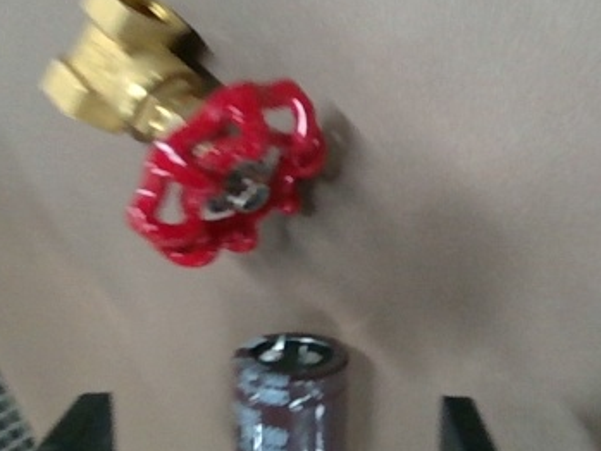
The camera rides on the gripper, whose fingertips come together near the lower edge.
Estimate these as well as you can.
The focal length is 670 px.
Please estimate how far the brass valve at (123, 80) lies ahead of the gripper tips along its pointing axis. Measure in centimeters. About 0.9 cm
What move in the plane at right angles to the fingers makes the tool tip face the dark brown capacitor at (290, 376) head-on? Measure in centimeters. 0.4 cm to the right and 1.7 cm up
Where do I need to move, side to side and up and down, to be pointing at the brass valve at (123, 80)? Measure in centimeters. 3.8 cm to the left and 8.9 cm up
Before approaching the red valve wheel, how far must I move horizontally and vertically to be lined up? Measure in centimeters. 0.7 cm to the left and 6.9 cm up
